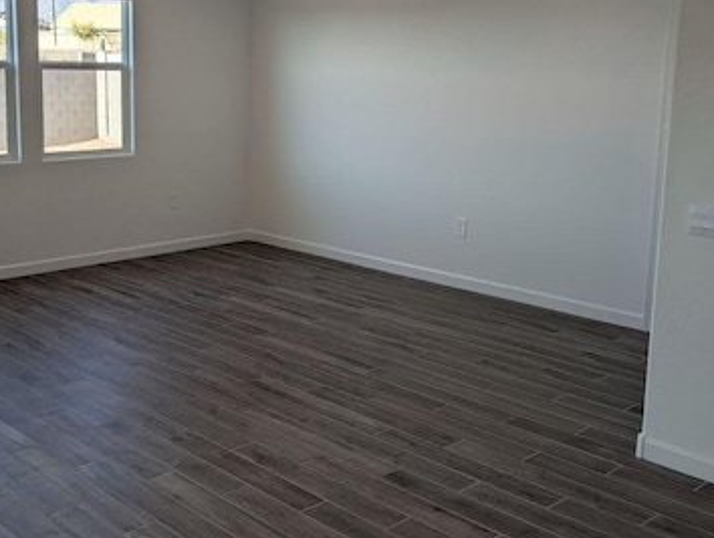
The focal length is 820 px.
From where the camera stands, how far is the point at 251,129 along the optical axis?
761 cm

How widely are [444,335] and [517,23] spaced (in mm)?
2258

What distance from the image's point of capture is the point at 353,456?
11.8 feet

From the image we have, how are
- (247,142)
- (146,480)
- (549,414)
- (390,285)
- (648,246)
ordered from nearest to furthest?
(146,480), (549,414), (648,246), (390,285), (247,142)

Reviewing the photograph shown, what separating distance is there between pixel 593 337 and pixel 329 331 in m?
1.64

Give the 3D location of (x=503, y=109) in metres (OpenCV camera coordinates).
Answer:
(1.03, -1.14, 5.94)

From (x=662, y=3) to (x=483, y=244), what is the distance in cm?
204

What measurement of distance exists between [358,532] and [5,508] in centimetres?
130

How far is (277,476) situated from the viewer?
339 cm

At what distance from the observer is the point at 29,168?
6.01m

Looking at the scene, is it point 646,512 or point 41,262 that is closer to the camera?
point 646,512

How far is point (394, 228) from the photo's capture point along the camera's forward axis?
22.1 feet

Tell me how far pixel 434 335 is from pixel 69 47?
3.59 metres

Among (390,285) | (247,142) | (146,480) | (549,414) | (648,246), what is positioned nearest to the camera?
(146,480)

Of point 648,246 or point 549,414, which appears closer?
point 549,414

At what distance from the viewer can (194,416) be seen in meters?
3.89

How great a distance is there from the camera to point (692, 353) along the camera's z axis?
3.60m

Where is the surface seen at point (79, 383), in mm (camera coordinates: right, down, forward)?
(-1434, 597, 4169)

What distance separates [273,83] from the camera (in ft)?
24.1

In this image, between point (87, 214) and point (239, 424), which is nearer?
point (239, 424)

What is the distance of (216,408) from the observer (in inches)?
157

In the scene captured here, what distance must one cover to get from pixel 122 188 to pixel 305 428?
3.60 metres

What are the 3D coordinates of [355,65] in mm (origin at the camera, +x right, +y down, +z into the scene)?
(-8, -1680, 6678)
